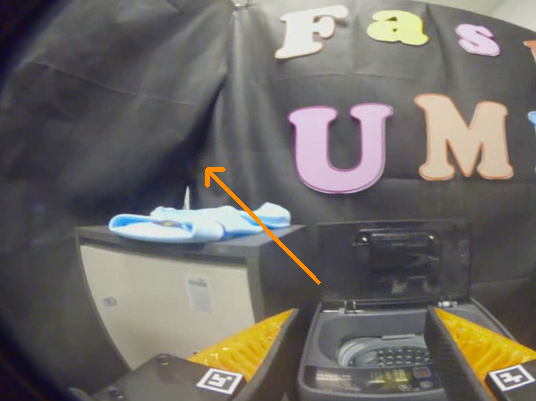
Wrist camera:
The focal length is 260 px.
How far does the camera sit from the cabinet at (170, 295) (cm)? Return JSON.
{"result_cm": 33.9}
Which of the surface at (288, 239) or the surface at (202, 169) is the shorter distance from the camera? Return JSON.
{"result": "surface at (288, 239)"}
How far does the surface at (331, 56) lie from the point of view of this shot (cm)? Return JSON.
{"result_cm": 81.8}
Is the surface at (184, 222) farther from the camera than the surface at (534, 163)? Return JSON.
{"result": false}
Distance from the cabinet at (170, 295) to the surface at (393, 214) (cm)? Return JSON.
{"result_cm": 64.1}
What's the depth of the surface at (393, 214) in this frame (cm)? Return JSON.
{"result_cm": 70.7}
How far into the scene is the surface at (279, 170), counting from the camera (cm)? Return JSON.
{"result_cm": 84.5}
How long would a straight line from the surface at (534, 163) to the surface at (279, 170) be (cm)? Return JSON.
{"result_cm": 90.1}
